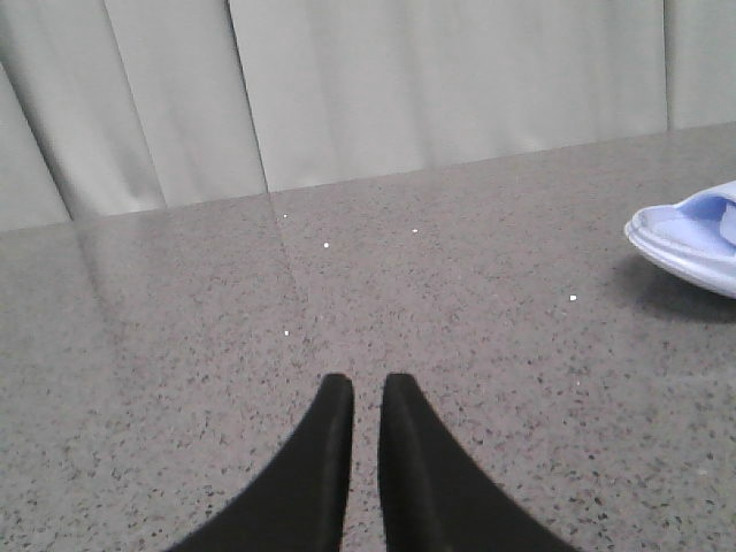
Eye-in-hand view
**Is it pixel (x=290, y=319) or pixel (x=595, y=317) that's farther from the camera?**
Pixel (x=290, y=319).

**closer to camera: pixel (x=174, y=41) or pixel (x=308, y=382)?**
Pixel (x=308, y=382).

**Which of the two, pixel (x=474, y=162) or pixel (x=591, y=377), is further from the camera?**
Pixel (x=474, y=162).

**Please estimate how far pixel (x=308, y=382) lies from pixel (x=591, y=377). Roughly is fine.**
5 in.

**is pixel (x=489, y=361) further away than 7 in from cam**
Yes.

